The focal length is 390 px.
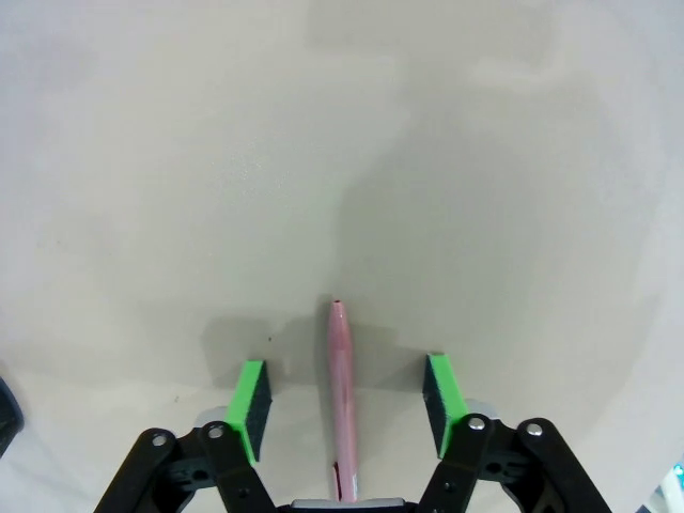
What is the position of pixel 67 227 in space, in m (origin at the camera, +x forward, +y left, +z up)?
(0.127, 0.108, 0.016)

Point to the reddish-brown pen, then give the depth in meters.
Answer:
(340, 412), 0.157 meters

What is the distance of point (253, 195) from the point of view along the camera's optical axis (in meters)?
0.123

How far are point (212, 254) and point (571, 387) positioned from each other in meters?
0.174

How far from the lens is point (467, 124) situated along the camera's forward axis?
4.48 inches

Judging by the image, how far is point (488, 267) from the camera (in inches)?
5.32

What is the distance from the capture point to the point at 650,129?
0.362ft

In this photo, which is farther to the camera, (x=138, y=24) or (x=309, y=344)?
(x=309, y=344)

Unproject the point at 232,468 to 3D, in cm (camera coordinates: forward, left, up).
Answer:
(8.6, 2.7, -5.1)

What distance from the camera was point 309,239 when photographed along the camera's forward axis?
130 mm

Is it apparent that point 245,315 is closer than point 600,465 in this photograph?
Yes

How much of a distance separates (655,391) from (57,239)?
0.321 metres

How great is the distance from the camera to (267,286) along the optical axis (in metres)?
0.138

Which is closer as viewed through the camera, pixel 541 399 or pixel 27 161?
pixel 27 161

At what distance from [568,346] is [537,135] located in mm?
96

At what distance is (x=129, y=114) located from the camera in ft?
0.361

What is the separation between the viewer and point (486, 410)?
0.109 metres

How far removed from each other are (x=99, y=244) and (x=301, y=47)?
0.337 feet
